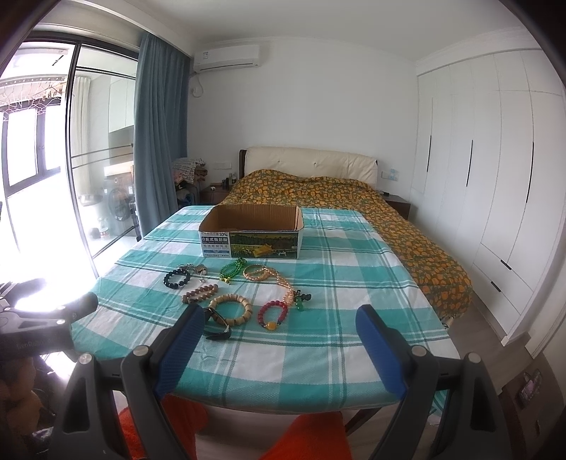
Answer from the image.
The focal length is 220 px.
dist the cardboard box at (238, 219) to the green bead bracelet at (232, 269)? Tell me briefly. I'd say 25.9 cm.
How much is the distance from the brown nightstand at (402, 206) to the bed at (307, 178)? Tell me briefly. About 129.9 cm apart.
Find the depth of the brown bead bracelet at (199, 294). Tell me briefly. It's 45.7 cm away.
